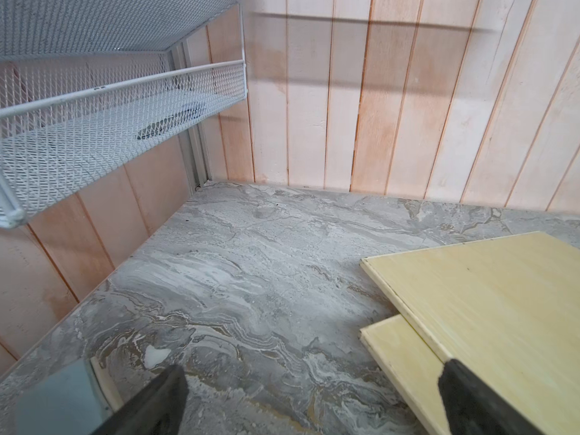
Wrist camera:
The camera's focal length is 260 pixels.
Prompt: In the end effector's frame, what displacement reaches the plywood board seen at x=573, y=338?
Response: Right 19.9 centimeters, down 7.5 centimeters and forward 7.9 centimeters

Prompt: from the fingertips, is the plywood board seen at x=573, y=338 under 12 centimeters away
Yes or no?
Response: No

